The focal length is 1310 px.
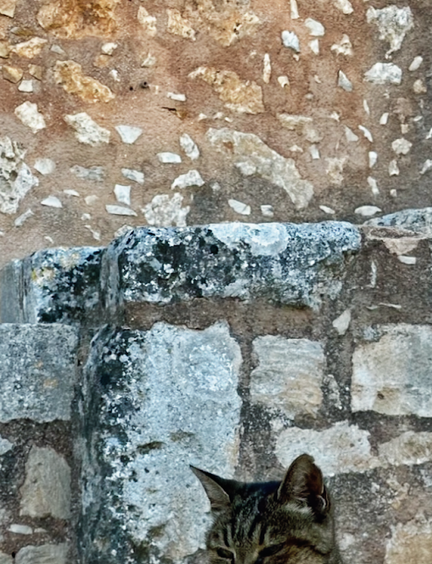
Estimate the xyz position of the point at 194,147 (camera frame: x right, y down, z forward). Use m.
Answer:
(-0.09, -0.56, 5.45)

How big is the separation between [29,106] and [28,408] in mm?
1408

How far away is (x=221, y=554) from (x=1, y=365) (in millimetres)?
2442

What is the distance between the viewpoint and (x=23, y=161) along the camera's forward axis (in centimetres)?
516

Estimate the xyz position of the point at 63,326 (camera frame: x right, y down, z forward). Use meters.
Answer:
(-0.52, 0.15, 4.47)

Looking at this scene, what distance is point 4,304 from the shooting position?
4.97 metres

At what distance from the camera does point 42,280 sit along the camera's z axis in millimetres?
4574

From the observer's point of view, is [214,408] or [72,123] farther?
[72,123]

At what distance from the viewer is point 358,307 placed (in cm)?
447

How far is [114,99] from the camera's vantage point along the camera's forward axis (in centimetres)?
533

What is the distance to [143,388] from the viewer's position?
13.6ft

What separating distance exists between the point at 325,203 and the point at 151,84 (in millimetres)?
917

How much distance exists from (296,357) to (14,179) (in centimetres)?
147

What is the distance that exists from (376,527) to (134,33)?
2253mm

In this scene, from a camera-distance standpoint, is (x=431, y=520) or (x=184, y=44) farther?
(x=184, y=44)

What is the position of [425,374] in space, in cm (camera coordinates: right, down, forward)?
(71, 31, 451)

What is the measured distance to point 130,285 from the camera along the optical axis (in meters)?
4.18

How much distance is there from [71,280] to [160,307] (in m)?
0.51

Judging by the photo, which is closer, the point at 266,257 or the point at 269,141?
the point at 266,257

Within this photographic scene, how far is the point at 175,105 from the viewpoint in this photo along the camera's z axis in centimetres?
543

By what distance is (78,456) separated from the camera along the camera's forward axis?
4.35 metres
